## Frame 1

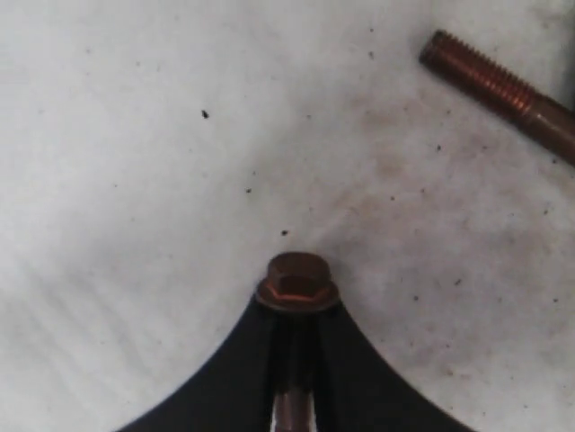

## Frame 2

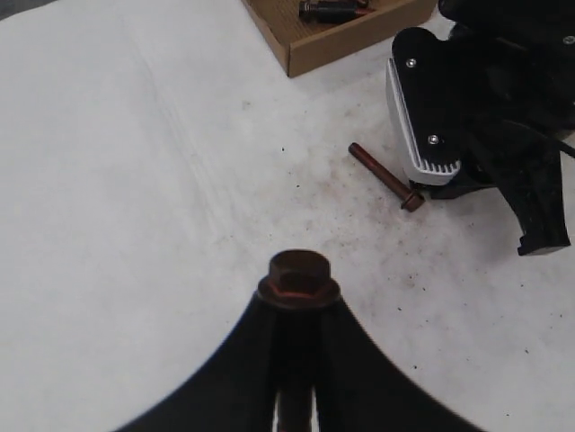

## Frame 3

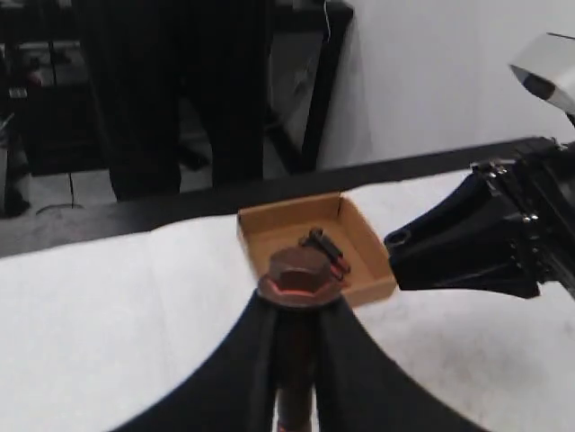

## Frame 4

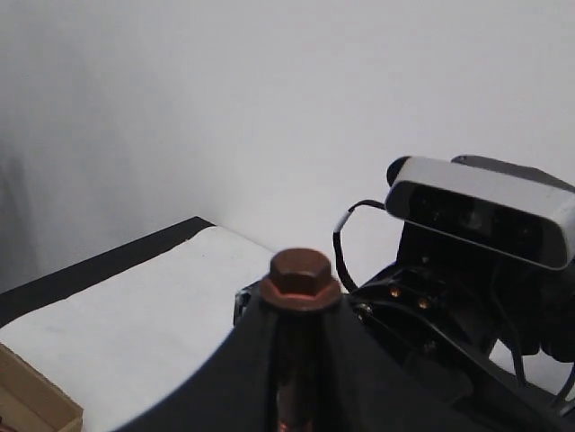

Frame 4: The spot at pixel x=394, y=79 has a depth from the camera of 679mm.
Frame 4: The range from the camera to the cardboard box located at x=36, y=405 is 460mm.
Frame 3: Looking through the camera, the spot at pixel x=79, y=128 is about 1715mm away.
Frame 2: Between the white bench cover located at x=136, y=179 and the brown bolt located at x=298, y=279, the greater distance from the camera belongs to the white bench cover.
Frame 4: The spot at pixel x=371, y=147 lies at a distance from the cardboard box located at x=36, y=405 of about 566mm.
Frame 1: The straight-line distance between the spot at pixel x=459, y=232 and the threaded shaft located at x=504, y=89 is 38mm.
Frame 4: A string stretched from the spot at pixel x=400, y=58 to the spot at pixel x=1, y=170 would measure 1122mm.
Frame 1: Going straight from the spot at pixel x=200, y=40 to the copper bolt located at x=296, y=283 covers 67mm.
